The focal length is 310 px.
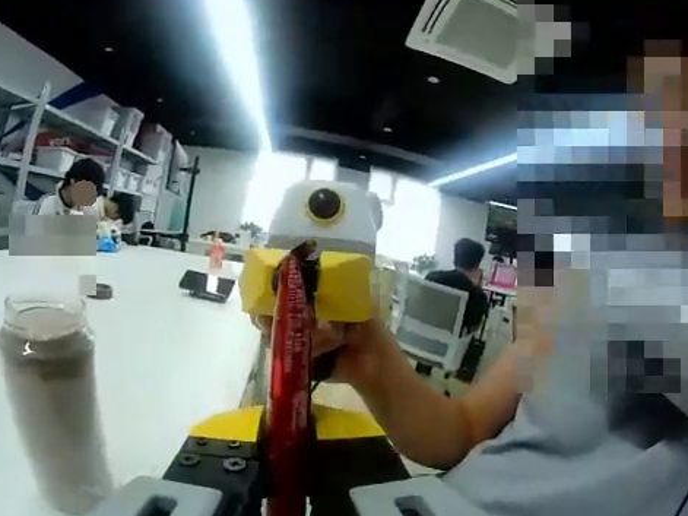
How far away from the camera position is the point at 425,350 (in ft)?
7.081

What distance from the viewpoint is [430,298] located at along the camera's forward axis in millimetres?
2068

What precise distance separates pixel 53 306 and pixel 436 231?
5.592 meters

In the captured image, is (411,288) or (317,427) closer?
(317,427)

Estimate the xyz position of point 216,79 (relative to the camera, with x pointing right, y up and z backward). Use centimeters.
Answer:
(-135.7, 204.2, -285.5)

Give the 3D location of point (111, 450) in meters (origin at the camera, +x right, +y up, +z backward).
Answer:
(-0.212, -0.186, -0.187)

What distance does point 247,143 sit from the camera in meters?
4.789

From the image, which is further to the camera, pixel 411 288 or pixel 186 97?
pixel 186 97

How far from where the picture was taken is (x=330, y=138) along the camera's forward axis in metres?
4.493

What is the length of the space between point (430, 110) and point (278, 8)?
206.2 cm

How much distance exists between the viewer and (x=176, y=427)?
0.867ft

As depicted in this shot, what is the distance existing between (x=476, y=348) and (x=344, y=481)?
282.1cm

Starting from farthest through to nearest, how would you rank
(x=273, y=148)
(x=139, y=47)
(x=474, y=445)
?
1. (x=273, y=148)
2. (x=139, y=47)
3. (x=474, y=445)

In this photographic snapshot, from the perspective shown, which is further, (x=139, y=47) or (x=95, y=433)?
(x=139, y=47)

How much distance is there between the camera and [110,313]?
514mm

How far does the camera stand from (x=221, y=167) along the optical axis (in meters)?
4.815

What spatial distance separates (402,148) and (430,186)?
1147 mm

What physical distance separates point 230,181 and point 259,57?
2702mm

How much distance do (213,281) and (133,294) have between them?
10.23 inches

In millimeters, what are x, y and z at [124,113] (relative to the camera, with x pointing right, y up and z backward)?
(-2597, 1827, -2767)

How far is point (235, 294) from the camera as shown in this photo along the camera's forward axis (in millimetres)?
984

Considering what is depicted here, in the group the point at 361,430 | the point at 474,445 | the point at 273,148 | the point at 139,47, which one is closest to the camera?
the point at 361,430

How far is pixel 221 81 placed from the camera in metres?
2.891
